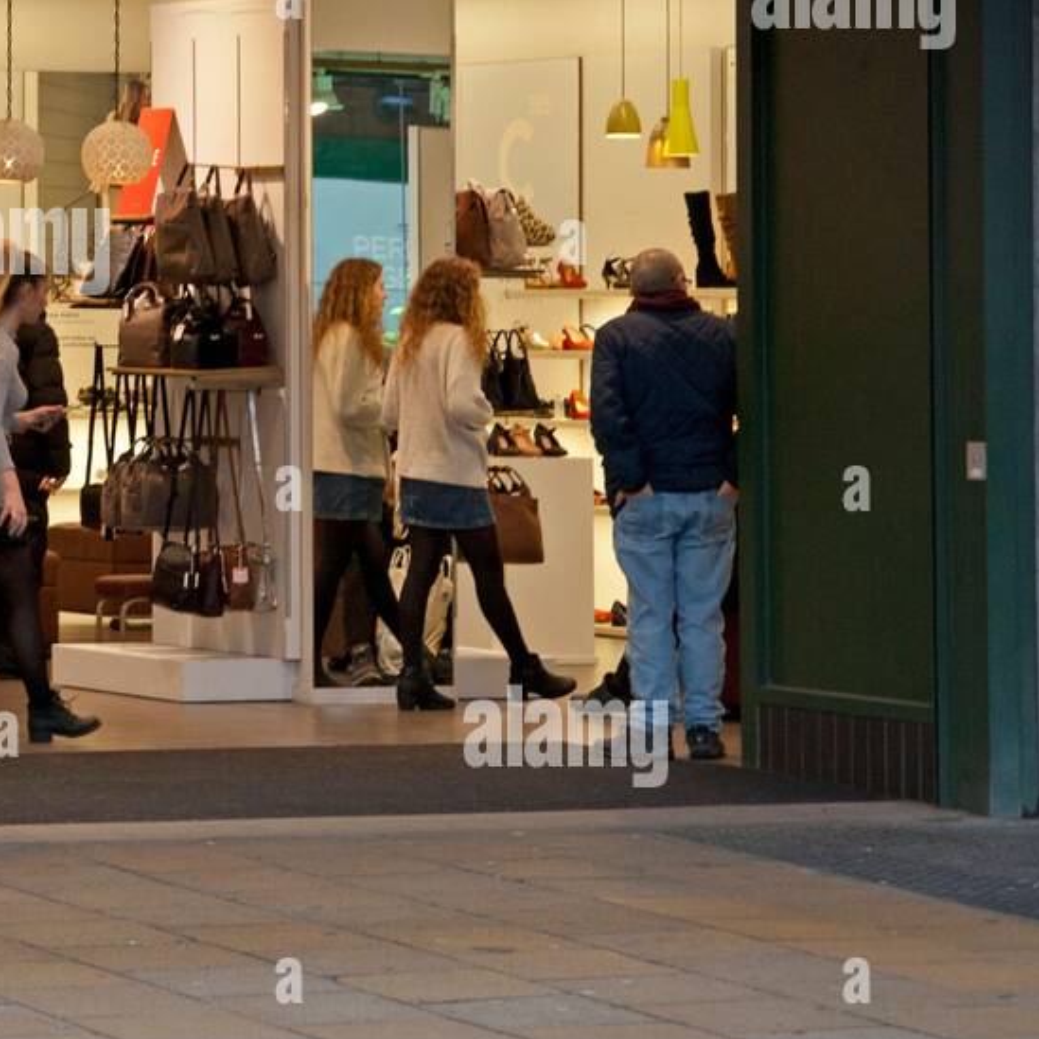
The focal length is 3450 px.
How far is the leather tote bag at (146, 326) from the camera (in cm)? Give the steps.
Endpoints: (145, 282), (141, 369)
Real size ≈ 38.6 cm
Size in pixels = √((145 - 141)² + (369 - 282)²) = 87 px
Distance = focal length × real size / size in pixels = 3450 × 38.6 / 87 = 1530.7 cm
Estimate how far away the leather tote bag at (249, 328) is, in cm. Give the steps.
Endpoints: (241, 296), (257, 368)
Real size ≈ 32.3 cm
Size in pixels = √((257 - 241)² + (368 - 296)²) = 74 px
Distance = focal length × real size / size in pixels = 3450 × 32.3 / 74 = 1505.9 cm
